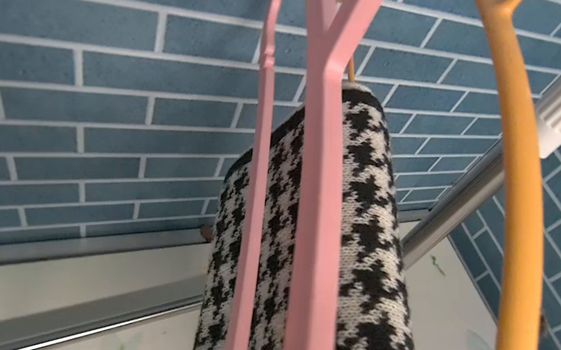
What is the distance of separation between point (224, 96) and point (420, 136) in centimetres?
30.2

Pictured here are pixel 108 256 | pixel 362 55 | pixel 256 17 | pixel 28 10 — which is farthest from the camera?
pixel 108 256

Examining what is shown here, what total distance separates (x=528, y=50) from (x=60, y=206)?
55.9 cm

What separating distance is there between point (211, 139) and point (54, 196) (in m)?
0.172

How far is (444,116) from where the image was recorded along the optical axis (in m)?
0.542

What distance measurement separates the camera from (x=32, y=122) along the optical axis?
350 mm

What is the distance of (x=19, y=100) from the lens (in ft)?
1.077

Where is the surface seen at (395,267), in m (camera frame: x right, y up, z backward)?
(0.059, -0.045, -0.205)

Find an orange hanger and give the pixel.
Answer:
(525, 225)

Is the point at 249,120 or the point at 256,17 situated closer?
the point at 256,17

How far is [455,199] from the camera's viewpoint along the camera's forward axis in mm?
301

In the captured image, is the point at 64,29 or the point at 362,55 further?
the point at 362,55

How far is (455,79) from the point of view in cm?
48.8

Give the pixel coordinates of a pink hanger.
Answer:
(308, 256)

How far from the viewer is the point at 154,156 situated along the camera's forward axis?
429mm

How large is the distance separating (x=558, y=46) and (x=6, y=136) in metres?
0.596

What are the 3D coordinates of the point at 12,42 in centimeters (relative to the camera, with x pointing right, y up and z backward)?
(-18.9, 8.7, -29.2)

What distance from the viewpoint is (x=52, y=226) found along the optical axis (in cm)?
46.4

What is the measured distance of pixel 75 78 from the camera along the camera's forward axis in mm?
330
